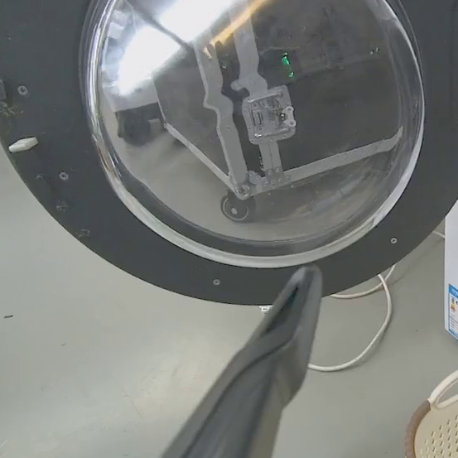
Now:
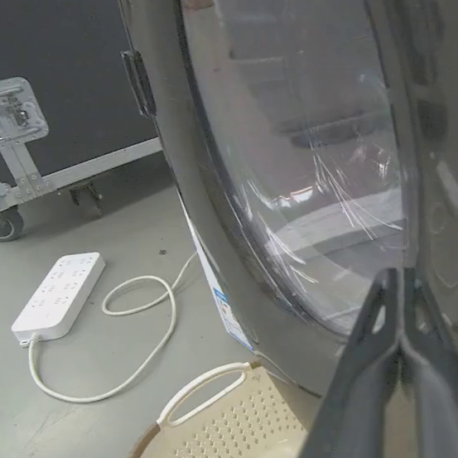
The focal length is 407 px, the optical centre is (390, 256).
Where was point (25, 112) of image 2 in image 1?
[284, 114]
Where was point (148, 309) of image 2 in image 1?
[365, 296]
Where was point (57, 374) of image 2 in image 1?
hidden
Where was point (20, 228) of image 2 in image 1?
[252, 213]
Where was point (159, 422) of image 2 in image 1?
[430, 401]
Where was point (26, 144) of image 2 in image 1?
[278, 142]
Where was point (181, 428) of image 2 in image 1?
[443, 411]
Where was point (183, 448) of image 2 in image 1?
[440, 429]
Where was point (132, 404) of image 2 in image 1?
[361, 380]
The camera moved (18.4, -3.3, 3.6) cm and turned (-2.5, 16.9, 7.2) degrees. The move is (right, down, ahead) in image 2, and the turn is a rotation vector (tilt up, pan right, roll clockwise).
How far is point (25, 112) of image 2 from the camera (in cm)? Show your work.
Match in image 1: (284, 114)
Lens distortion: too large to triangulate
Estimated depth: about 83.0 cm
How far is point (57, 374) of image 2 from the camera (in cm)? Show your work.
Match in image 1: hidden, so can't triangulate
Estimated depth: about 68.6 cm
